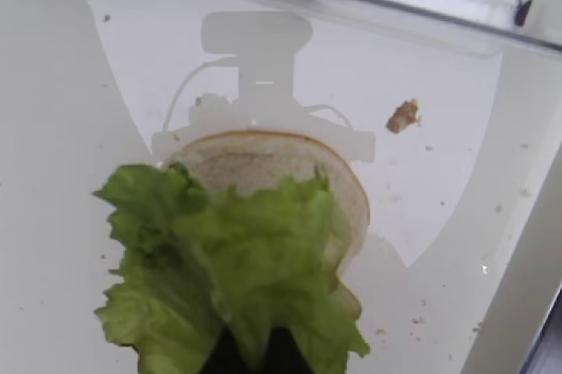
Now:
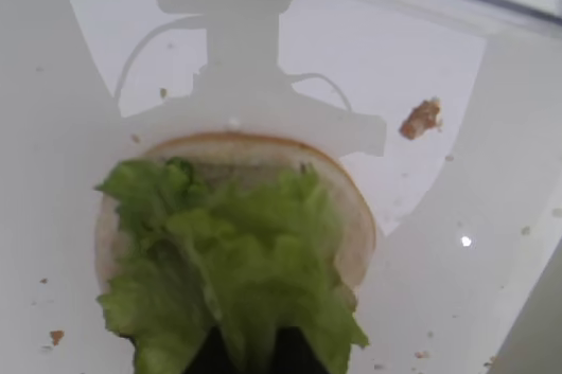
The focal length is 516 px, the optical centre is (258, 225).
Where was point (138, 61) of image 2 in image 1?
[179, 77]
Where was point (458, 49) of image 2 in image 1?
[429, 60]
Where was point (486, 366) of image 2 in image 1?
[474, 331]
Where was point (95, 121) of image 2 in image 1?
[146, 123]
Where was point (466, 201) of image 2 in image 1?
[445, 184]
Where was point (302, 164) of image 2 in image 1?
[307, 152]
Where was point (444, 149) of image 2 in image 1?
[424, 141]
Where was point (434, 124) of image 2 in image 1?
[414, 120]
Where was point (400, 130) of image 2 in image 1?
[387, 126]
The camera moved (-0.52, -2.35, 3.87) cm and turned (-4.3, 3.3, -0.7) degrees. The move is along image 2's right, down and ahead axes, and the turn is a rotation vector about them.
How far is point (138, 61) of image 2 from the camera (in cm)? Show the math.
Same point in image 1: (179, 77)
Lens distortion: small
Without the rotation = (179, 77) rotated by (4.3, -3.3, 0.7) degrees = (148, 31)
Disparity in y = 31 - 61 = -30 px
Pixels from centre = 31 - 225 = -194 px
Depth = (focal length * move down - pixels from centre * move ahead) / disparity = (516 * (-2.35) - (-194) * 3.87) / (-30) = (-1212.6 - (-750.78)) / (-30) = -461.82 / (-30) = 15.4 cm
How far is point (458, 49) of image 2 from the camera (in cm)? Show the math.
Same point in image 1: (429, 60)
Lens distortion: small
Without the rotation = (429, 60) rotated by (4.3, -3.3, 0.7) degrees = (403, 21)
Disparity in x = 403 - 458 = -55 px
Pixels from centre = 403 - 258 = 145 px
Depth = (focal length * move right - pixels from centre * move ahead) / disparity = (516 * (-0.52) - 145 * 3.87) / (-55) = (-268.32 - 561.15) / (-55) = -829.47 / (-55) = 15.1 cm
